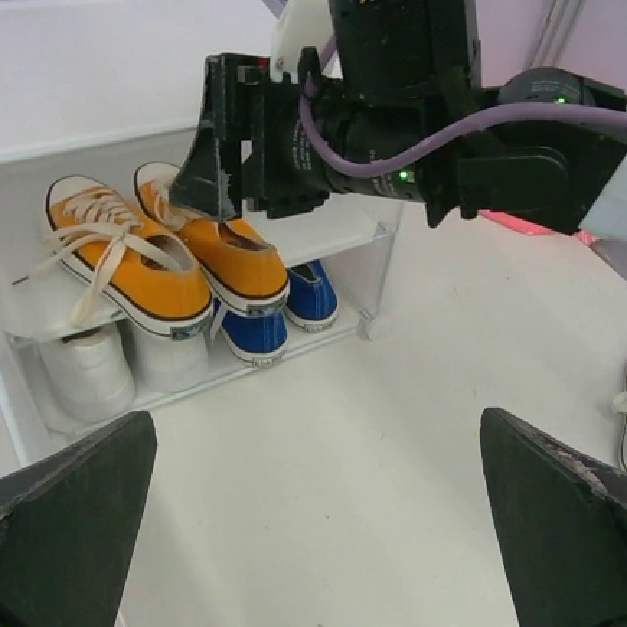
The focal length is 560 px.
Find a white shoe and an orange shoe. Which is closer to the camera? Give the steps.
White shoe: pixel (88, 371), depth ≈ 53.3 cm
Orange shoe: pixel (130, 260), depth ≈ 48.4 cm
Comparison: 48.4 < 53.3
Closer: orange shoe
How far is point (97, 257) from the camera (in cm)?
49.8
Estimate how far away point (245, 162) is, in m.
0.361
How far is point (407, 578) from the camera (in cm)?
54.1
